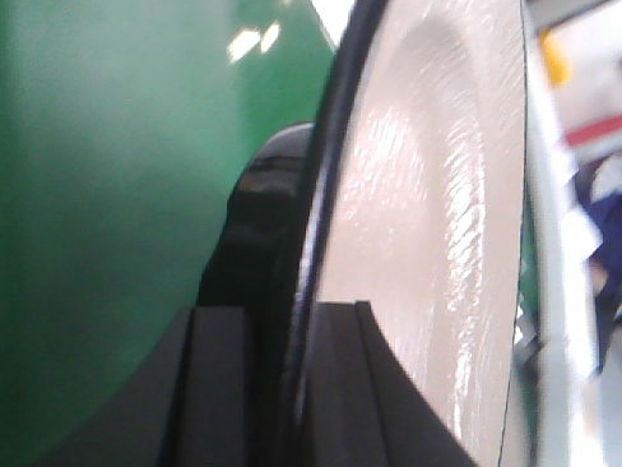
Operator: Does the camera see pixel column 236, row 461 at a greater distance than pixel column 368, row 267?
Robot: No.
Operator: Check: pixel column 177, row 193 nearer than 20 inches to camera?
Robot: Yes.
Operator: Depth reading at pixel column 425, row 217?
Robot: 8.6 inches.
Operator: What's the z-distance of pixel column 121, row 300 from the camera?
Robot: 11.8 inches.
Operator: Depth-wise, which is further back, pixel column 236, row 140 or pixel column 240, row 442?
Robot: Pixel column 236, row 140.
